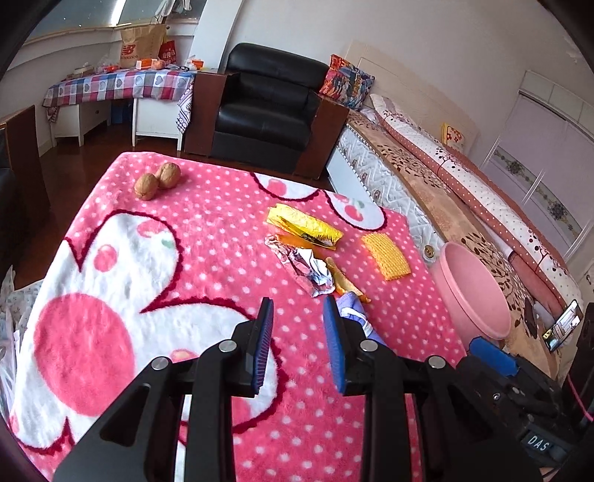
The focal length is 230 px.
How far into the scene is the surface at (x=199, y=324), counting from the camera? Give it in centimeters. 17.1 cm, roughly.
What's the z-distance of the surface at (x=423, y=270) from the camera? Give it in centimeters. It's roughly 32.5 cm from the lens.
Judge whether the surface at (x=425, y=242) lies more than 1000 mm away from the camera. No
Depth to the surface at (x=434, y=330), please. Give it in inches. It's about 9.9 in away.
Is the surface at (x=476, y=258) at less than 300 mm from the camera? No
